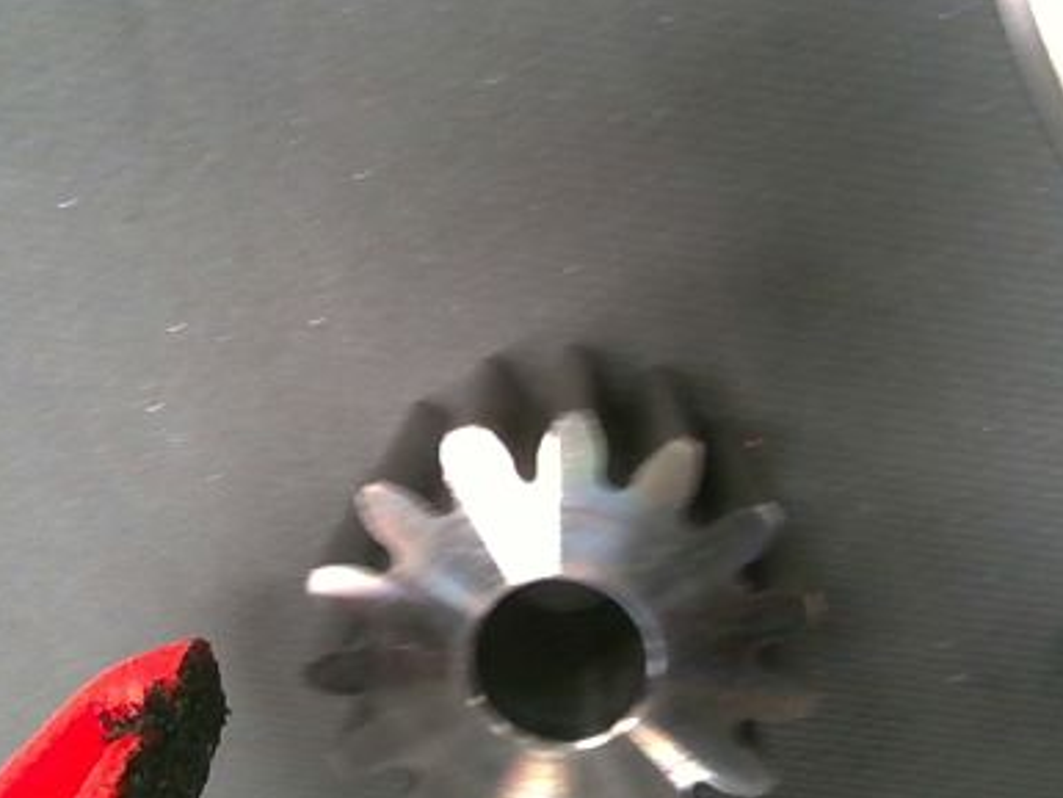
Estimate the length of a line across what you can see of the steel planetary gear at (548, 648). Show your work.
Real size ≈ 3.8 cm
Edge pixels: (368, 676), (804, 609)
Size in the image = sqrt((804 - 368)^2 + (676 - 609)^2) = 441 px
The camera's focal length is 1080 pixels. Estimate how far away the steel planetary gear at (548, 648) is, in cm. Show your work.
Depth = focal length * real size / size in the image = 1080 * 3.8 / 441 = 9.3 cm
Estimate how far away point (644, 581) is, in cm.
8.8
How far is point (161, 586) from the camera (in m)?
0.109
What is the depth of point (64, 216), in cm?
9.8
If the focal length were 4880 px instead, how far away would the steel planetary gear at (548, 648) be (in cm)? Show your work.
Depth = focal length * real size / size in the image = 4880 * 3.8 / 441 = 42.0 cm
